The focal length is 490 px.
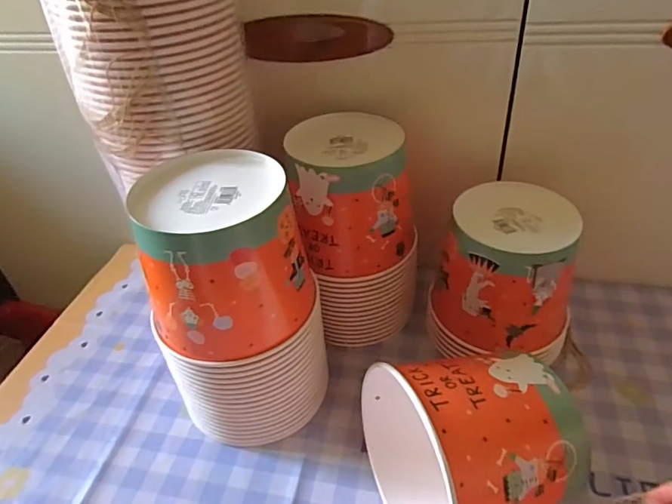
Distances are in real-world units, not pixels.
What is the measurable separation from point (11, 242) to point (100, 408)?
672 mm

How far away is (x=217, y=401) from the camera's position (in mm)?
463

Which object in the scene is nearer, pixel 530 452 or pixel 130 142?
pixel 530 452

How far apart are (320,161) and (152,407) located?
0.341m

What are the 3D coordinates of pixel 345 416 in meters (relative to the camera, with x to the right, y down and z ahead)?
(0.010, 0.181, 0.536)

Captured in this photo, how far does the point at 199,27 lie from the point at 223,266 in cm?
22.6

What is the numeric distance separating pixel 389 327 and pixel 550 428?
10.41 inches

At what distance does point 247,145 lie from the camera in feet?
1.731

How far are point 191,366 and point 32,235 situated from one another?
838mm

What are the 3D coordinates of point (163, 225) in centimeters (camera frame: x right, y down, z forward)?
(-13.6, -2.1, 38.4)

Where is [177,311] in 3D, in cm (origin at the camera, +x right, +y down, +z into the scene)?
(-13.3, 5.0, 40.8)

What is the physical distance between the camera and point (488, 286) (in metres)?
0.500

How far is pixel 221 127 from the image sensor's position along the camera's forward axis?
0.496 metres

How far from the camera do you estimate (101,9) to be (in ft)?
1.310

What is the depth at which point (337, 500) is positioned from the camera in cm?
46.6

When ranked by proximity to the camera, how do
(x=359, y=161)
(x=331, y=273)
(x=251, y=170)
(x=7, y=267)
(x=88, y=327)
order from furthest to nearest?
(x=7, y=267) > (x=88, y=327) > (x=331, y=273) > (x=359, y=161) > (x=251, y=170)

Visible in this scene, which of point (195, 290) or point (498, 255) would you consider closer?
point (195, 290)

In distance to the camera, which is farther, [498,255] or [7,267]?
[7,267]

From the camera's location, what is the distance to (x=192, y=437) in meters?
0.527

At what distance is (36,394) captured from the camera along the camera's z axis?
1.924ft

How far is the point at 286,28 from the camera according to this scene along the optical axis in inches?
20.89

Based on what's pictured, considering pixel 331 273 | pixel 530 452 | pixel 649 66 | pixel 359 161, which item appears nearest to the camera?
pixel 530 452

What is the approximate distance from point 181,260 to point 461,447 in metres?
0.248
